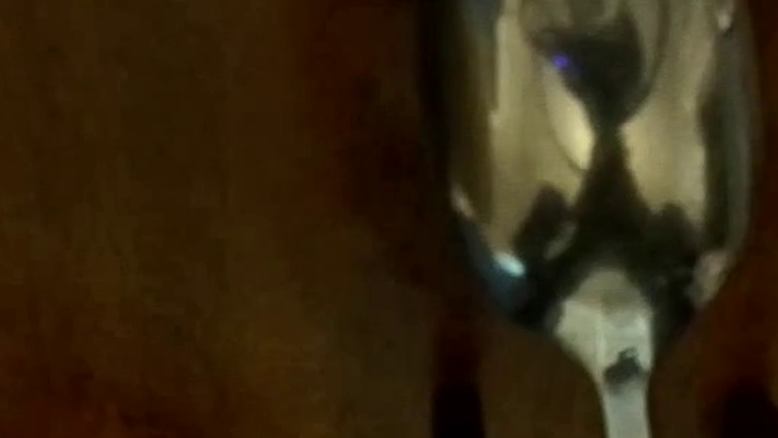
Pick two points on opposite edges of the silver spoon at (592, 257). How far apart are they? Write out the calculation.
Actual size ≈ 3.2 cm
Endpoints: (476, 267), (739, 246)
Apparent size = √((739 − 476)² + (267 − 246)²) = 264 px
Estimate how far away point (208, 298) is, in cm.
16.3
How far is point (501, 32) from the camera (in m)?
0.118
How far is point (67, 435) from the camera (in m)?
0.185
